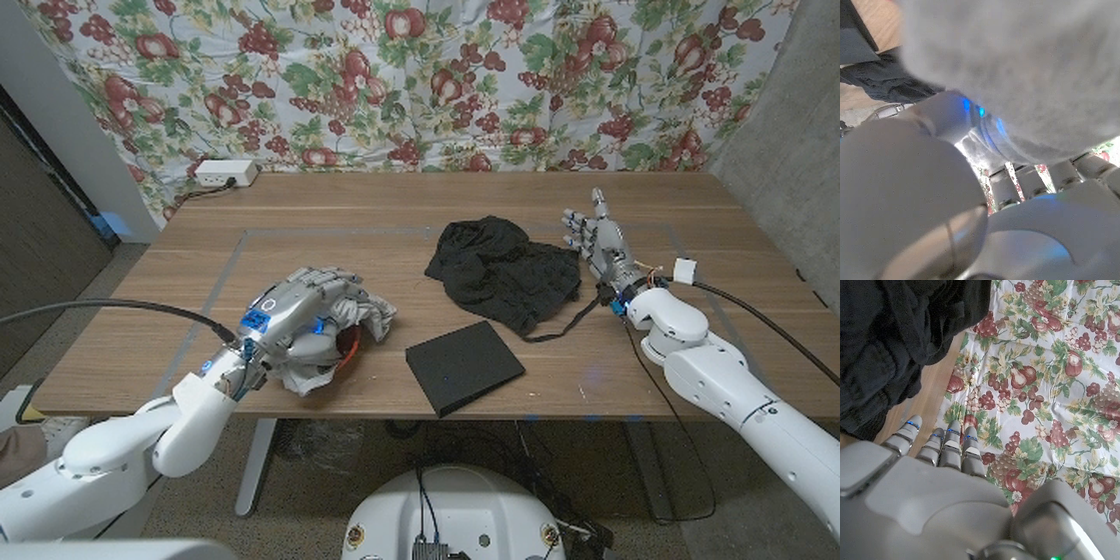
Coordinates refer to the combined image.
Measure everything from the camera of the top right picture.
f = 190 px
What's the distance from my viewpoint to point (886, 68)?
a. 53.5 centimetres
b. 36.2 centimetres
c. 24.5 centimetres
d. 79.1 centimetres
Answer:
b
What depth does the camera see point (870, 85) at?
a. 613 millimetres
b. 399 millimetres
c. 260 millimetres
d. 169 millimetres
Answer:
b
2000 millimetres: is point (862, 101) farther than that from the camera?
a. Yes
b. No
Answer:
b
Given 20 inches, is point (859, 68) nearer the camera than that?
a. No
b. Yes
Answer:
b
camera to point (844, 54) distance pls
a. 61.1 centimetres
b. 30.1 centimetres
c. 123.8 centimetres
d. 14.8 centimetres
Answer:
b
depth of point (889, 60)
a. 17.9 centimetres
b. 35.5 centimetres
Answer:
b
